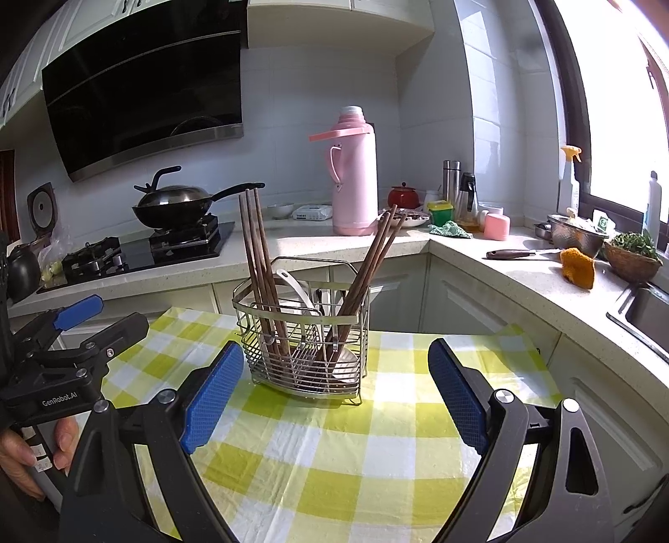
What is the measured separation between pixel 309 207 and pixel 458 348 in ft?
2.523

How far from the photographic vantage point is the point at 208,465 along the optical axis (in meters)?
0.211

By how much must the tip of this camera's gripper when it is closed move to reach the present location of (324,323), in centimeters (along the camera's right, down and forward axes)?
(-1.2, 1.0, 12.2)

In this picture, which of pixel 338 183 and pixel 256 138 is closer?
pixel 338 183

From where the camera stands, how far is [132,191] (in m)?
0.868

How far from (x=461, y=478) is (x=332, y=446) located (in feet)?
0.507

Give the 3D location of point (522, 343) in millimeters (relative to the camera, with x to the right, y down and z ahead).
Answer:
(351, 127, 380)

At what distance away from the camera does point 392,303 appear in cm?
74.9

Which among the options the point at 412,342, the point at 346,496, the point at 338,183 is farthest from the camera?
the point at 338,183

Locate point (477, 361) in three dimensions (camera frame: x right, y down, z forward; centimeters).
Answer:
(23.1, 14.0, 36.0)

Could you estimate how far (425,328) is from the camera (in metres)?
0.793

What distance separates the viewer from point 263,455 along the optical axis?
0.236m

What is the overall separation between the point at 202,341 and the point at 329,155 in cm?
52.5

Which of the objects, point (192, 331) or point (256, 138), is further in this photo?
point (256, 138)

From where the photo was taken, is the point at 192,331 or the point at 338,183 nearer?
the point at 192,331

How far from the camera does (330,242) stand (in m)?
0.664

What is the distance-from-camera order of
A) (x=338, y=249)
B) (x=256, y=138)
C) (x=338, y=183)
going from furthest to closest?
(x=256, y=138)
(x=338, y=183)
(x=338, y=249)

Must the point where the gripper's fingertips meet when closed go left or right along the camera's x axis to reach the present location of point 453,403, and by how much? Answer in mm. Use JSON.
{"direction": "right", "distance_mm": 45}

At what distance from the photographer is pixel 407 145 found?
107.7 centimetres

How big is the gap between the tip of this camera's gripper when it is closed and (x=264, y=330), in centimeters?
18.2

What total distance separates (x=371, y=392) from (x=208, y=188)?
1.047 m

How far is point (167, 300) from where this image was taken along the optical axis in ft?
1.797

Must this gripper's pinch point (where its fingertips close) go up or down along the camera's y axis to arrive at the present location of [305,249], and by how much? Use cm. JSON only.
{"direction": "up", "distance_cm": 10.2}

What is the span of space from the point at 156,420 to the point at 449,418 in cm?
32.6

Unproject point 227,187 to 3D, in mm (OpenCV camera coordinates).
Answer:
(-473, -388, 1011)

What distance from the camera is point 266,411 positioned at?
0.985 ft

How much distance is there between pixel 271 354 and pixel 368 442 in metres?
0.162
